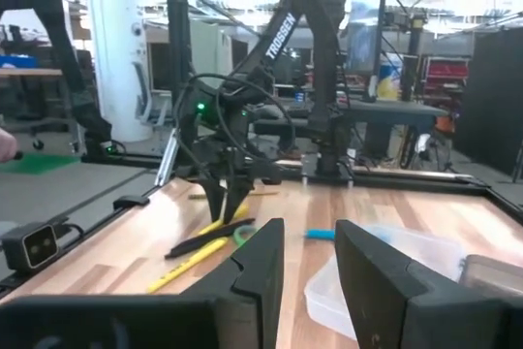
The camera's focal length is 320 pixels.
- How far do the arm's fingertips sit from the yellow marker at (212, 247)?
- 356 millimeters
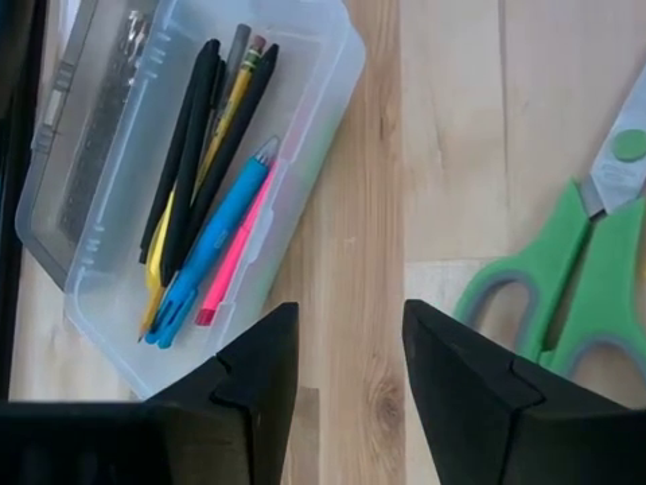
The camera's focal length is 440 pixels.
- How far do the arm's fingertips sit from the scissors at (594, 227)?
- 97 millimeters
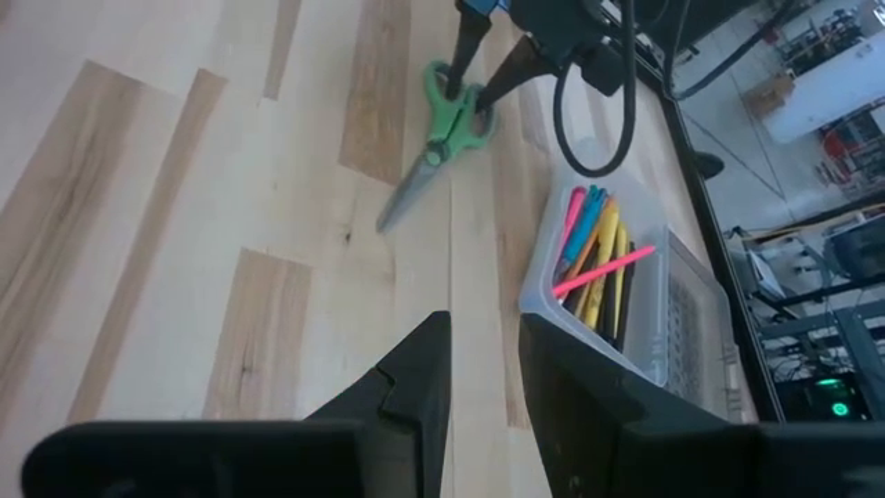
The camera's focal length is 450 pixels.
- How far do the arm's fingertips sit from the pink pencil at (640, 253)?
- 347 millimeters
